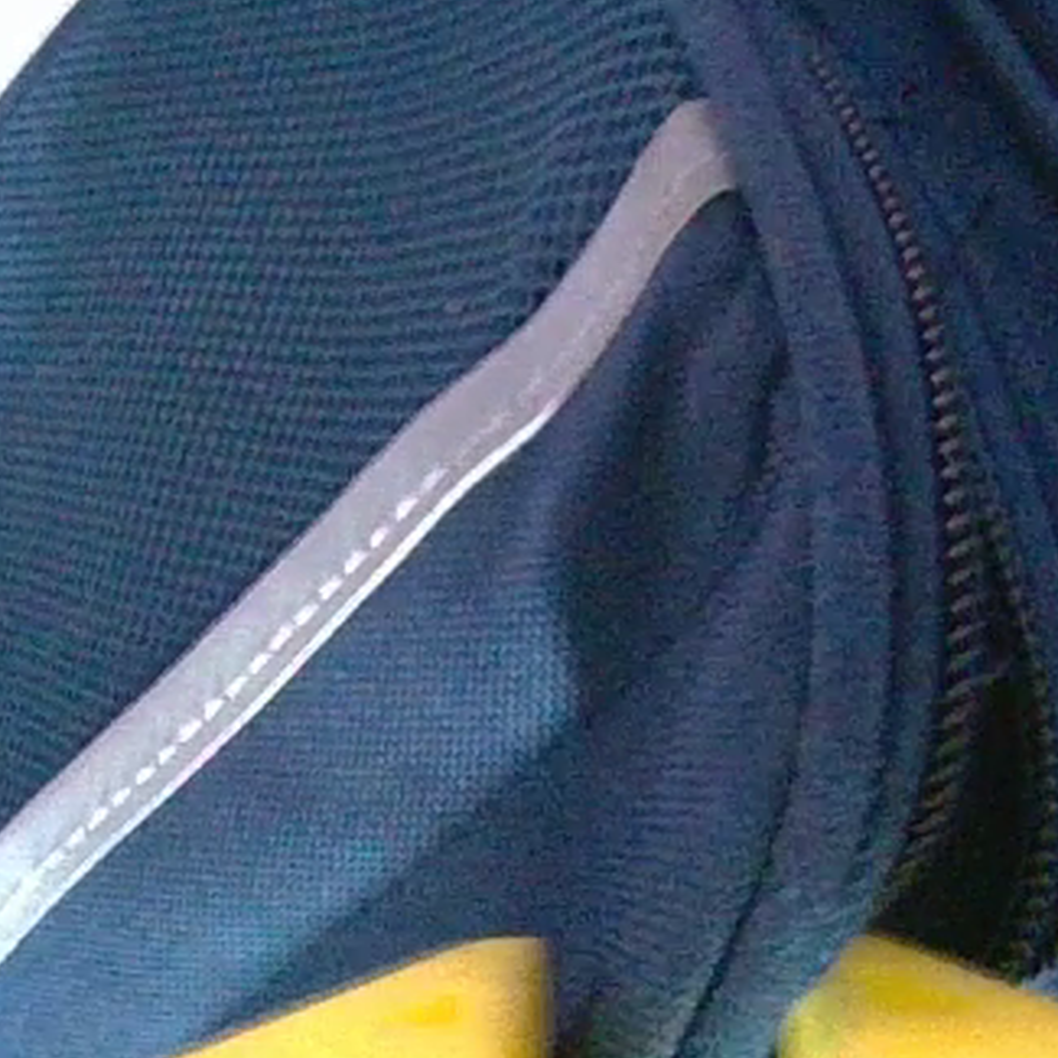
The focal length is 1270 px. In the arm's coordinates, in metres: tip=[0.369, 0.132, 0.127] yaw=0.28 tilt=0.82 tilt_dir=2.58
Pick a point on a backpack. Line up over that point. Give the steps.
Backpack: pixel (750, 340)
Going straight down, the gripper lands at: (664, 993)
Gap right in the image ≈ 0.007 m
Gap up in the image ≈ 0.049 m
Image right, in the arm's axes = (cos(yaw), sin(yaw)) = (cos(0.28), sin(0.28)) = (0.961, 0.276)
Image up, in the arm's axes = (-sin(yaw), cos(yaw)) = (-0.276, 0.961)
Move = gap right · image right + gap up · image up = 0.007 · (0.961, 0.276) + 0.049 · (-0.276, 0.961) = (-0.007, 0.049) m
Target = tip + move = (0.369, 0.132) + (-0.007, 0.049) = (0.362, 0.181) m
Distance to move = √((-0.007)² + 0.049²) = 0.049 m
Lined up already (within 0.02 m)? 0.049 ≥ 0.02, so no
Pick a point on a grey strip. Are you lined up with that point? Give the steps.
Grey strip: pixel (496, 405)
Going straight down, the gripper lands at: (664, 993)
Gap right in the image ≈ -0.020 m
Gap up in the image ≈ 0.049 m
Image right, in the arm's axes = (cos(yaw), sin(yaw)) = (cos(0.28), sin(0.28)) = (0.961, 0.276)
Image up, in the arm's axes = (-sin(yaw), cos(yaw)) = (-0.276, 0.961)
Move = gap right · image right + gap up · image up = -0.020 · (0.961, 0.276) + 0.049 · (-0.276, 0.961) = (-0.033, 0.042) m
Target = tip + move = (0.369, 0.132) + (-0.033, 0.042) = (0.336, 0.174) m
Distance to move = √((-0.033)² + 0.042²) = 0.053 m
Lined up (within 0.02 m)? 0.053 ≥ 0.02, so no
